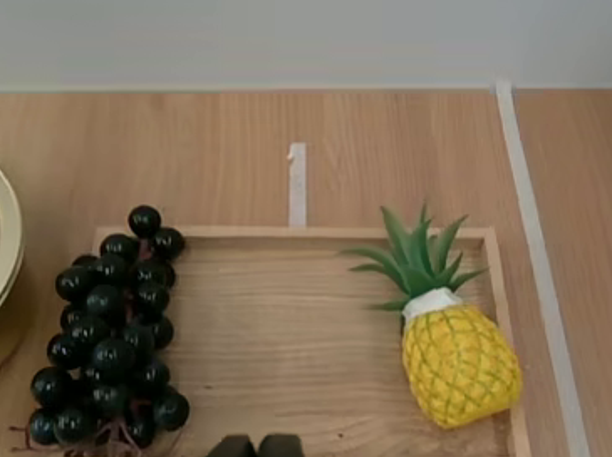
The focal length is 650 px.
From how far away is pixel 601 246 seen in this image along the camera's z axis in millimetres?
439

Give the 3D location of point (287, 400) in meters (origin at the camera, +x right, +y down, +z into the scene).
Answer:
(-0.011, 0.102, 0.376)

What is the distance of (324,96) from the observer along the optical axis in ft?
1.73

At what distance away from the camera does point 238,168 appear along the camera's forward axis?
48.6 cm

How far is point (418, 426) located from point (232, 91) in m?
0.30

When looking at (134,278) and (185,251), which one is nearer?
(134,278)

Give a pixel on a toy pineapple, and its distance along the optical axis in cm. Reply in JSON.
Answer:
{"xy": [458, 355], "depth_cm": 32.9}

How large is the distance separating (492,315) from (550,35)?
0.23 metres

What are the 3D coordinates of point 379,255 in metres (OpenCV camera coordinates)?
(0.044, 0.017, 0.389)

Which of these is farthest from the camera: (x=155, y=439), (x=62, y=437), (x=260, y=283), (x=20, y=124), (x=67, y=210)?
(x=20, y=124)

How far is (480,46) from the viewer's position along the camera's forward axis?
496 mm

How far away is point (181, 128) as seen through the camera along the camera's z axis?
51.0 cm

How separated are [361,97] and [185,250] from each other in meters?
0.19

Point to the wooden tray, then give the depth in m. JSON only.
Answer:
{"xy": [295, 380], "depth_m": 0.383}

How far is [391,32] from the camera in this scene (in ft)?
1.60

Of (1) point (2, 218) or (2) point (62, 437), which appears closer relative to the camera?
(2) point (62, 437)

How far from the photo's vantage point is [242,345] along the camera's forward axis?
0.40 meters

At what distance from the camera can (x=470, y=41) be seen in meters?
0.49

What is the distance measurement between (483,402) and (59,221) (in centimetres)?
31.2
